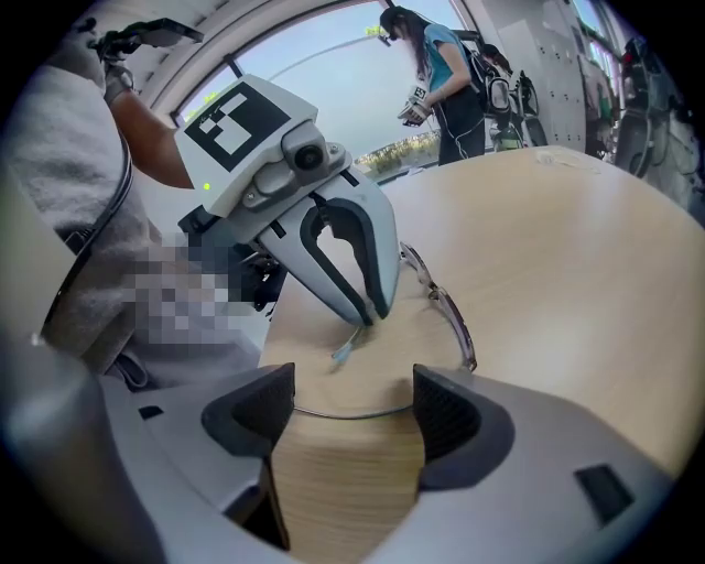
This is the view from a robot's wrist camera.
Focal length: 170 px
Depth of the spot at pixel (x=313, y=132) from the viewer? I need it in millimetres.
The spot at pixel (x=313, y=132) sits about 97 millimetres away.
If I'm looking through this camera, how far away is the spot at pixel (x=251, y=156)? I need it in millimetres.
Looks like 96 millimetres.
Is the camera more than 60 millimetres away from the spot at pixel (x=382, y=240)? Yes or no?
Yes
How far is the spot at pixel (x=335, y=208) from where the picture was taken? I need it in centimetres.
About 13.3 centimetres from the camera.
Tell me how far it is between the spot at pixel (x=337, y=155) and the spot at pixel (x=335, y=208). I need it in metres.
It comes to 0.044 metres.
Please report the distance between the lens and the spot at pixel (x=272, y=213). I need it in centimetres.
Its depth is about 12.4 centimetres.
